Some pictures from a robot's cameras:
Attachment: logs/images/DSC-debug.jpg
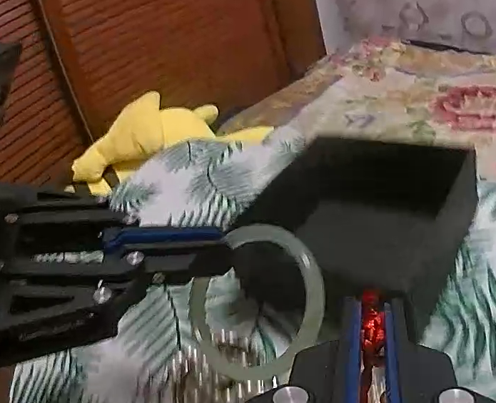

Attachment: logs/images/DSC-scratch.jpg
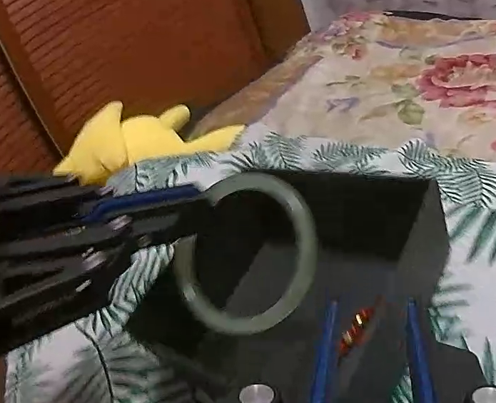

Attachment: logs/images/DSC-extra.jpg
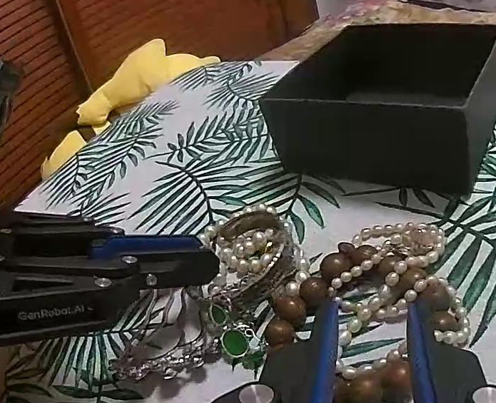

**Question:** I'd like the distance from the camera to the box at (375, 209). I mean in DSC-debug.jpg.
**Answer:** Around 13.2 inches.

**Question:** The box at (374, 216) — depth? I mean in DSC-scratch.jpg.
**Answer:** Around 9.2 inches.

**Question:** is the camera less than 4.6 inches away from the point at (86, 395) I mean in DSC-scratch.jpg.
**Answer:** No.

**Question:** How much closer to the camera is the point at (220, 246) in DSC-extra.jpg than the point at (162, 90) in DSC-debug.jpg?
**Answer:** 35.7 inches.

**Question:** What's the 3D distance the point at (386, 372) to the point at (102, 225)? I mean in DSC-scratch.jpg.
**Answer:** Around 5.3 inches.

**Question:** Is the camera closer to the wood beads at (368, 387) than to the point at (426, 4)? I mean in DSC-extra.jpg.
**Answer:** Yes.

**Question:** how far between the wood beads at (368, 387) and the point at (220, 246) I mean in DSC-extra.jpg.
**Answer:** Around 4.8 inches.

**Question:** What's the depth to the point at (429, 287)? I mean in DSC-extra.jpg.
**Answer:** Around 6.8 inches.

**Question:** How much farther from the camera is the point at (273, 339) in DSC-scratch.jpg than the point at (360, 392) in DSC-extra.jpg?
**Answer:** 3.3 inches.

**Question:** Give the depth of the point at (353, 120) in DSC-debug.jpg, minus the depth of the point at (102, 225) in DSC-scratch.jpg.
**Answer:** 36.7 inches.

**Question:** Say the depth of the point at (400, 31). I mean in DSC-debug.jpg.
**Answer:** Around 81.7 inches.

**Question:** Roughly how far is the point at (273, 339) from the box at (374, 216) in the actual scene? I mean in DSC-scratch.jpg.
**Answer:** Around 3.5 inches.

